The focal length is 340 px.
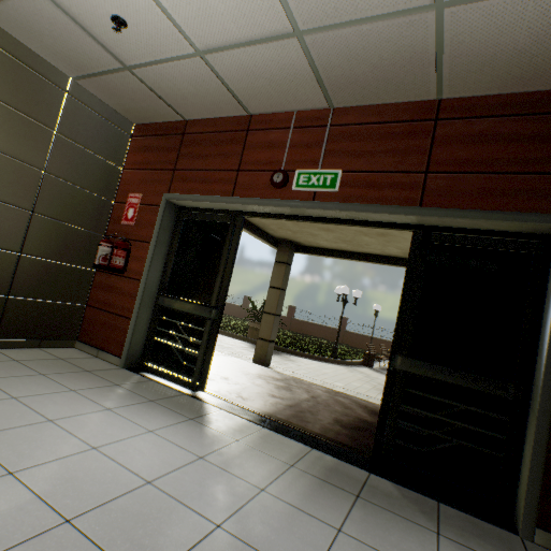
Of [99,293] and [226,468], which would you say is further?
[99,293]

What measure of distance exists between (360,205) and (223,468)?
2.47 metres

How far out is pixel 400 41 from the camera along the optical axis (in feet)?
8.56

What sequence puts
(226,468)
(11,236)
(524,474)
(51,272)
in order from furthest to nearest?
(51,272) > (11,236) > (524,474) > (226,468)

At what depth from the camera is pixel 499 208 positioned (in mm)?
2828

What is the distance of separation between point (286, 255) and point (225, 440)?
7.55m

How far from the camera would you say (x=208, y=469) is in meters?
2.28

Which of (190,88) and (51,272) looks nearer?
(190,88)

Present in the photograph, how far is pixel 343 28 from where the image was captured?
259cm

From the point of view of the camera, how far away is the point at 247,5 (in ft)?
8.33

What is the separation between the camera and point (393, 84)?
3.07 metres

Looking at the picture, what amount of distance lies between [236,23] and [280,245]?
757 centimetres

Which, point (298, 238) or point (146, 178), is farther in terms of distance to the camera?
point (298, 238)

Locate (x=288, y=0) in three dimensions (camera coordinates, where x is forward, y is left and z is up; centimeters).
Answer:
(243, -8, 196)

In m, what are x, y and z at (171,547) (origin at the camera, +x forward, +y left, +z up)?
(1.53, 0.47, -1.22)

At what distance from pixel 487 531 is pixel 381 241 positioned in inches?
244

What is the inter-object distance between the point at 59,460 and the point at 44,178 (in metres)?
3.32

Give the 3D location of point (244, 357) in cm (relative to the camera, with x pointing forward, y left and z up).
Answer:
(1073, 101, -255)

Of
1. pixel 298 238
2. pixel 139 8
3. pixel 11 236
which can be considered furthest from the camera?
pixel 298 238

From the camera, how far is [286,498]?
2.17m

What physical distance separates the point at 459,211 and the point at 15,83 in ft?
15.1

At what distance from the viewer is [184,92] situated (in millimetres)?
3845

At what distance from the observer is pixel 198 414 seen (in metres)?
3.25
